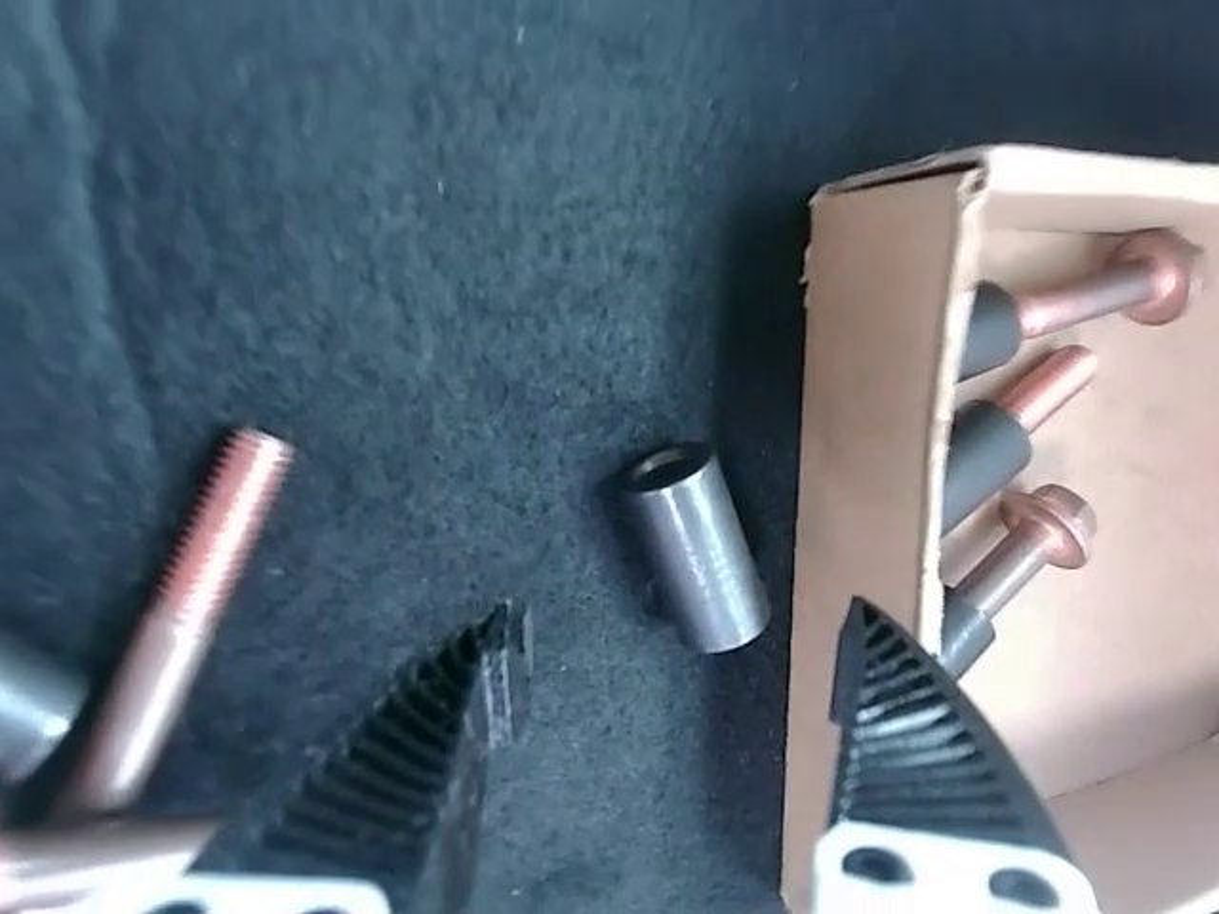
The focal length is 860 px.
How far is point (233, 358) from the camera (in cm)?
13.8
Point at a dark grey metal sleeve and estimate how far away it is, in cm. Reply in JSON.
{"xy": [682, 509], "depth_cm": 16.4}
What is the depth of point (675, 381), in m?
0.170
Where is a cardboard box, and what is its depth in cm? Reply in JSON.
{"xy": [1098, 676], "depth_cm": 24.2}
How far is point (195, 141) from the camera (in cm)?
12.8
